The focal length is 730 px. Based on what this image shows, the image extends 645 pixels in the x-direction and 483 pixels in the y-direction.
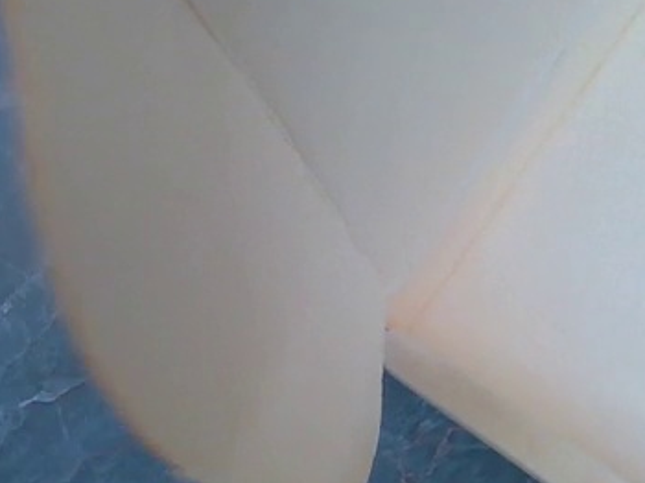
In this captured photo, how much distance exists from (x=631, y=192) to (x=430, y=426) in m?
0.066

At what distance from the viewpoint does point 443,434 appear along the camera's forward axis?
153 mm

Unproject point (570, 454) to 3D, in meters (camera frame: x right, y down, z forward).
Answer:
(0.037, 0.032, 0.112)

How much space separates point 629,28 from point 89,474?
6.31 inches

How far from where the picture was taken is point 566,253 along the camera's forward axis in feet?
0.529

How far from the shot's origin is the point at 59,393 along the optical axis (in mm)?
166

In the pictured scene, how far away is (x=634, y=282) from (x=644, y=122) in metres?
0.036

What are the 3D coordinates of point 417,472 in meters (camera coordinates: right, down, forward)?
(0.020, 0.048, 0.152)

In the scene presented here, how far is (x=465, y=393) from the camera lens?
0.116 meters

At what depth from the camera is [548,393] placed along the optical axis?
0.153 metres

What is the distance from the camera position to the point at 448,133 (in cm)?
17.2

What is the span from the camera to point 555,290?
0.523ft

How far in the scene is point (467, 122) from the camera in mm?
173

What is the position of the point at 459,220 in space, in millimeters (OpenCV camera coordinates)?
(30, -5, 166)

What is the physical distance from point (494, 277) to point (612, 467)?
0.045 m

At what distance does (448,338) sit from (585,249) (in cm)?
3.5

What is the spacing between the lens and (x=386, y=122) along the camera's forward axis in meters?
0.173

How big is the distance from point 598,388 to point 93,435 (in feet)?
0.364
